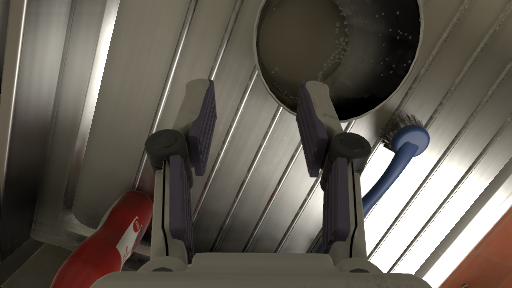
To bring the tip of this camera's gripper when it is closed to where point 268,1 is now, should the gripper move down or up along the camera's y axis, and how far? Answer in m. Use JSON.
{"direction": "up", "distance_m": 0.092}

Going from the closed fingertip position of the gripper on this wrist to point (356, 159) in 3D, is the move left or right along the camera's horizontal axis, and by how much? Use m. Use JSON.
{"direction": "right", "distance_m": 0.036}

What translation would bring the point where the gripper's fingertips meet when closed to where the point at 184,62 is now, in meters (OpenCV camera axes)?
(-0.083, -0.080, 0.180)

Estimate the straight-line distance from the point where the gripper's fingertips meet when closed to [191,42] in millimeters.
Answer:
213

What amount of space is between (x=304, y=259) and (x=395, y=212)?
0.385 m

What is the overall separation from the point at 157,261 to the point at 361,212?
64 millimetres

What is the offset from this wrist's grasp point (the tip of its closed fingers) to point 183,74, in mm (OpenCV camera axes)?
(-86, -67, 185)

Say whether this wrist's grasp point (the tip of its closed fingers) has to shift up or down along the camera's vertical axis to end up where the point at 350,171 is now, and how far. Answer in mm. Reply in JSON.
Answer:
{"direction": "down", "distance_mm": 24}

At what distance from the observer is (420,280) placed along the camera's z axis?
5.5 cm

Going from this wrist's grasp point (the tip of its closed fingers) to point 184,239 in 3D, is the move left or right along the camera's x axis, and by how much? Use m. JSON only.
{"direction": "left", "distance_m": 0.022}

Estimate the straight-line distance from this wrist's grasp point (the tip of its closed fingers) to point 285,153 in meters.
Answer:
0.226

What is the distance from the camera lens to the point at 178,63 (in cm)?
31.6

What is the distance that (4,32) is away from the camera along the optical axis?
246 mm

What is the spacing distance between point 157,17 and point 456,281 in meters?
2.083

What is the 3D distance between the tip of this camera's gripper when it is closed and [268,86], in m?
0.068

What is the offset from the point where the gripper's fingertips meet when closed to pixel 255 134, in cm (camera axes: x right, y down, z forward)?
(-0.1, 0.2, 21.2)

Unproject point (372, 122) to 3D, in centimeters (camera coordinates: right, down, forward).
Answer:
(14.6, -2.7, 34.2)

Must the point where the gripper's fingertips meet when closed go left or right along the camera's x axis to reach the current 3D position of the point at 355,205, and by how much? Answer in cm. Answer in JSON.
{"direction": "right", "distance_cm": 3.0}

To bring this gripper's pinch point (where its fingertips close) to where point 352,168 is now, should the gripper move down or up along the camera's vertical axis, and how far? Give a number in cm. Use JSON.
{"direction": "down", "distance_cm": 2.3}

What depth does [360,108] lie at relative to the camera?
0.208 meters
